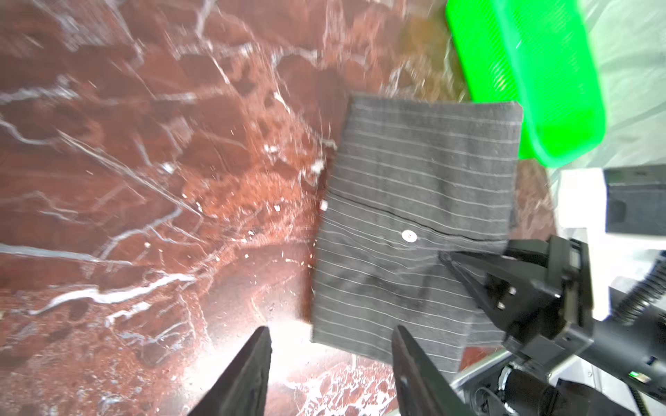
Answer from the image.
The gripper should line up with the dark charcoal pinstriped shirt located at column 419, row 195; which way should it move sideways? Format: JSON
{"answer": "right"}
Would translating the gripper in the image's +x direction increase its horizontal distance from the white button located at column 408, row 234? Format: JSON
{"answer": false}
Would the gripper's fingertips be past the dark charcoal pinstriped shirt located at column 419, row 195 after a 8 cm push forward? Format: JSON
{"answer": false}
